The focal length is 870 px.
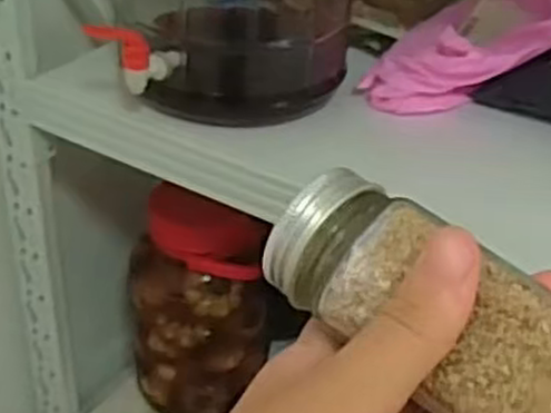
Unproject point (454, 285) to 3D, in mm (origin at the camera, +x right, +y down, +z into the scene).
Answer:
(43, 19, 206)

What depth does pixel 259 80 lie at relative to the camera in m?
0.753

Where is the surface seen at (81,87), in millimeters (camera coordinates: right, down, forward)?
(-184, -114, 838)

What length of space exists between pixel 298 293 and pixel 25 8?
2.181 ft

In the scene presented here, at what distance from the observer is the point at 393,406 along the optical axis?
0.658 ft

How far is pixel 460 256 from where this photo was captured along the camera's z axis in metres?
0.207

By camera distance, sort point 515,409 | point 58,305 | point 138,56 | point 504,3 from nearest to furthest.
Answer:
point 515,409
point 138,56
point 504,3
point 58,305

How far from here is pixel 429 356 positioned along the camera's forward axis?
0.204 m

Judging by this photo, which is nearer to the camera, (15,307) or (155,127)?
(155,127)

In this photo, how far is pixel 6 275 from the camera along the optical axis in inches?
41.30

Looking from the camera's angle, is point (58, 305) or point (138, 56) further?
point (58, 305)

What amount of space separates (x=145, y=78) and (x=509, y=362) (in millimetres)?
581

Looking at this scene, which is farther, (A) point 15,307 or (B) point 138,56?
(A) point 15,307

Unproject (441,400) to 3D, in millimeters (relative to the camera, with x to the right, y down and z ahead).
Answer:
(41, 48, 214)

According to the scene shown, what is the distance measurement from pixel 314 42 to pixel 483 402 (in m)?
0.588

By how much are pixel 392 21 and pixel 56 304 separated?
0.503m

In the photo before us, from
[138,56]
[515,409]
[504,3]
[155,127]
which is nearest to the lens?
[515,409]

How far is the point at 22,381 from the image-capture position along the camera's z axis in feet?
3.688

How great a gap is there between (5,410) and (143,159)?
446 millimetres

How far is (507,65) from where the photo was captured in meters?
0.803

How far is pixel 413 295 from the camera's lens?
20.8 centimetres

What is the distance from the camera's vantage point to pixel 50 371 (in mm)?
1088

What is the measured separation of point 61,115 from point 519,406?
0.723 meters
